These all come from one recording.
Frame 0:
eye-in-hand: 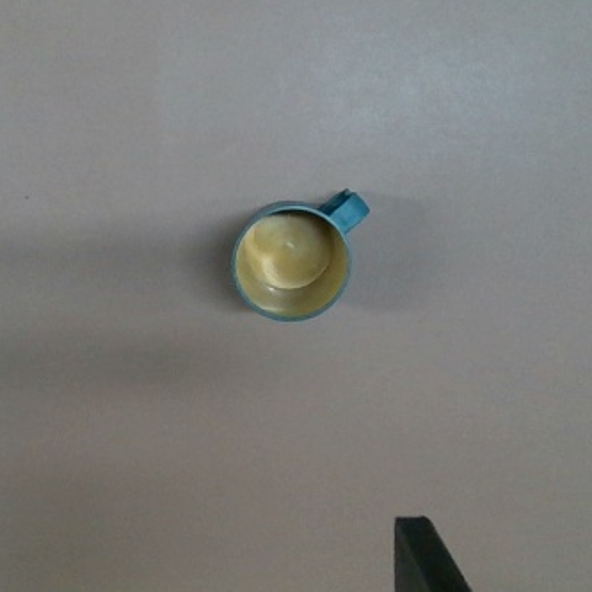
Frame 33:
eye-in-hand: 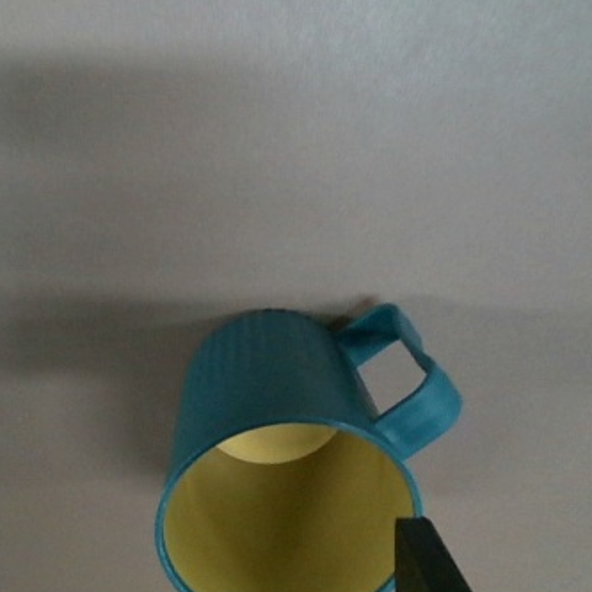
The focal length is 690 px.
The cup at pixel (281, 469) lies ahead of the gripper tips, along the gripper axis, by 13.8 cm.
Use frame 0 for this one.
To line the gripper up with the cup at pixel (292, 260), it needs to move 5.7 cm right.
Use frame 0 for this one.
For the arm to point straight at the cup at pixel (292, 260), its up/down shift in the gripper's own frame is 2.6 cm up.
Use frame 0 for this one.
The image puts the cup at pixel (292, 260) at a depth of 56.8 cm.
